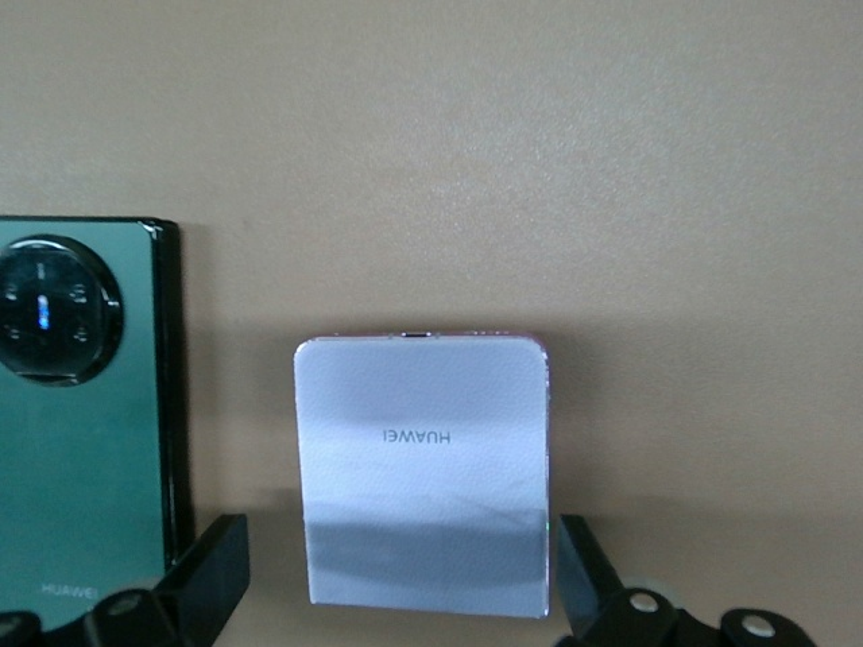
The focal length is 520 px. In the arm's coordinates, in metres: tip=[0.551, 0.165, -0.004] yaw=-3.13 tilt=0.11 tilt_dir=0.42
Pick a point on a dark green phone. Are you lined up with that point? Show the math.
Dark green phone: at (81, 419)
Going straight down, the gripper lands at: (402, 526)
Gap right in the image ~ -0.103 m
Gap up in the image ~ 0.034 m
Image right, in the arm's axes = (cos(yaw), sin(yaw)) = (cos(-3.13), sin(-3.13)) = (-1.000, -0.012)
Image up, in the arm's axes = (-sin(yaw), cos(yaw)) = (0.012, -1.000)
Move = gap right * image right + gap up * image up = -0.103 * (-1.000, -0.012) + 0.034 * (0.012, -1.000) = (0.103, -0.033) m
New position = tip + move = (0.551, 0.165) + (0.103, -0.033) = (0.654, 0.132) m
Length of the move = sqrt(0.103**2 + (-0.033)**2) = 0.108 m
Lined up (within 0.02 m)? 0.108 >= 0.02, so no
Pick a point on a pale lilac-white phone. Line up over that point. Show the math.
Pale lilac-white phone: at (421, 472)
Going straight down, the gripper lands at: (402, 526)
Gap right in the image ~ 0.007 m
Gap up in the image ~ 0.021 m
Image right, in the arm's axes = (cos(yaw), sin(yaw)) = (cos(-3.13), sin(-3.13)) = (-1.000, -0.012)
Image up, in the arm's axes = (-sin(yaw), cos(yaw)) = (0.012, -1.000)
Move = gap right * image right + gap up * image up = 0.007 * (-1.000, -0.012) + 0.021 * (0.012, -1.000) = (-0.007, -0.021) m
New position = tip + move = (0.551, 0.165) + (-0.007, -0.021) = (0.544, 0.144) m
Length of the move = sqrt((-0.007)**2 + (-0.021)**2) = 0.022 m
Lined up before moving (within 0.02 m)? 0.022 >= 0.02, so no
